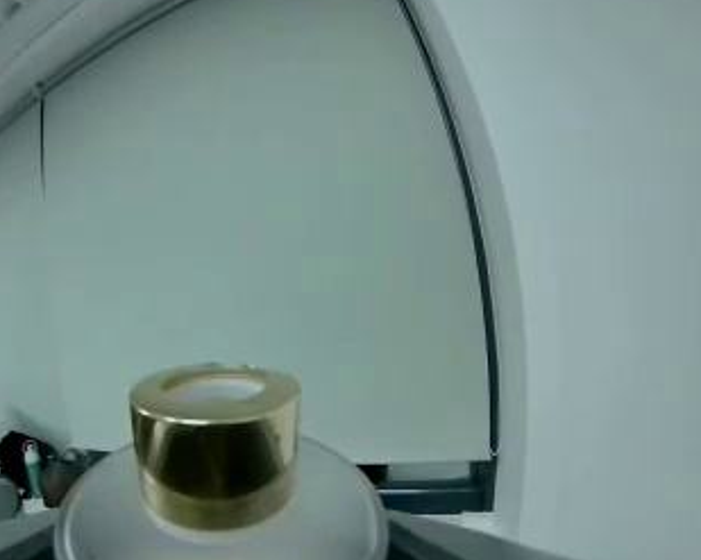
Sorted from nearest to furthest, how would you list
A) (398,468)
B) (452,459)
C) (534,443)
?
1. (534,443)
2. (452,459)
3. (398,468)

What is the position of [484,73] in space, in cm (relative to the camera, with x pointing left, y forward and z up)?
(-37.7, 89.5, 53.8)

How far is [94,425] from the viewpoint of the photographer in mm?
1100

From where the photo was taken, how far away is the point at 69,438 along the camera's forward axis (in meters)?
1.104

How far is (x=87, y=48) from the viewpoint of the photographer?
4.177ft

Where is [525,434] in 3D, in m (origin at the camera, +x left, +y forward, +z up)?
(-0.451, 0.816, -0.357)

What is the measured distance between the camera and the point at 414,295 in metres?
1.056

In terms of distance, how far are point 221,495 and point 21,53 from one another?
90.46 inches

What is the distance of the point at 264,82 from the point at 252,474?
1.375 m

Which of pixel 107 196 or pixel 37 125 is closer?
pixel 107 196

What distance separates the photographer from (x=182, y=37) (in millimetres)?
1240

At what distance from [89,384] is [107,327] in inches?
11.25

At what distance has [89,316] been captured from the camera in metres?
1.150

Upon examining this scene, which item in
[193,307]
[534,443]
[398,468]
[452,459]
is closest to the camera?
[534,443]

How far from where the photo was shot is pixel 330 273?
3.551 ft

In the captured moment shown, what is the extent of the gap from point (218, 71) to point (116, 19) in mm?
719

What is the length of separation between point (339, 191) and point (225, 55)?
2.462ft

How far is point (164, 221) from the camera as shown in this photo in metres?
1.155

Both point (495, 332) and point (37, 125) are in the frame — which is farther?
point (37, 125)

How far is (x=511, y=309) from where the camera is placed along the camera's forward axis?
90.6 centimetres

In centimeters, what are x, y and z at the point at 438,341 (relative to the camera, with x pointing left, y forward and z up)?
(-26.3, 103.8, -17.3)

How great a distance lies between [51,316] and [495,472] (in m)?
1.905

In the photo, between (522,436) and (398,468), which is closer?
(522,436)
